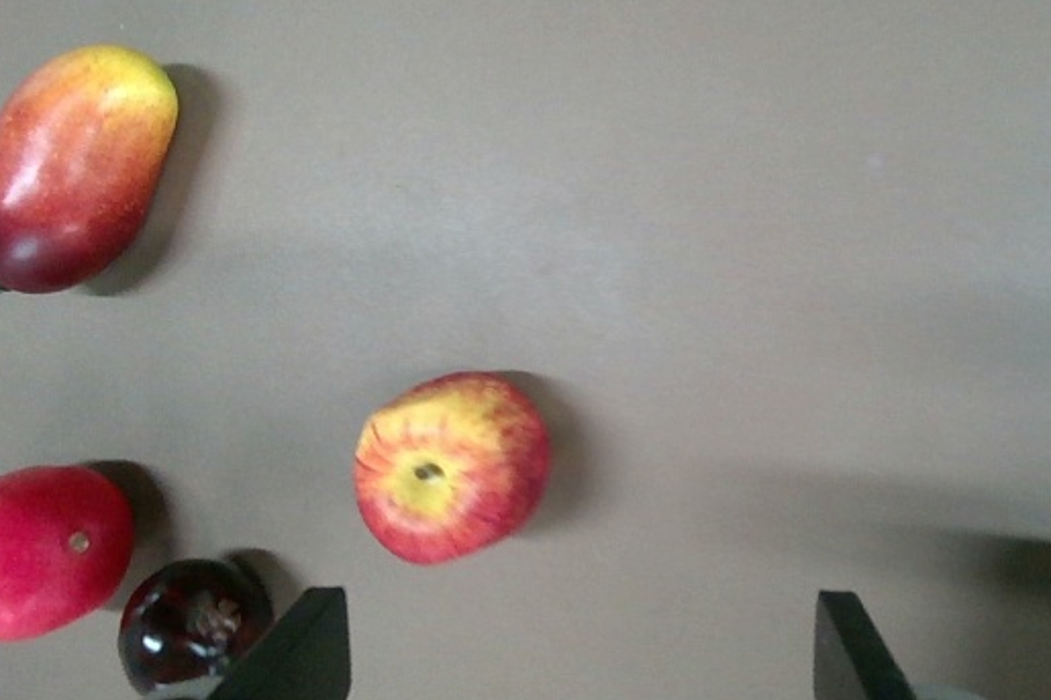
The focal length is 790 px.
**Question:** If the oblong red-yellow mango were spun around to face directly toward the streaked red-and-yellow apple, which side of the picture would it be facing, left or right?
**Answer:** right

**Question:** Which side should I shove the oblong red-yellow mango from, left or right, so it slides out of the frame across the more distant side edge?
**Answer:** left

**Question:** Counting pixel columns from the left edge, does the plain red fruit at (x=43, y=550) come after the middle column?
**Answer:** no

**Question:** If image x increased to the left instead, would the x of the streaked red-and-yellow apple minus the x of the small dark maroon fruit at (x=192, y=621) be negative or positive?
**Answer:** negative

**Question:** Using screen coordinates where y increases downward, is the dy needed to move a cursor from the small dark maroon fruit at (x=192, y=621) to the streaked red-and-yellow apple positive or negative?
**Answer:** negative

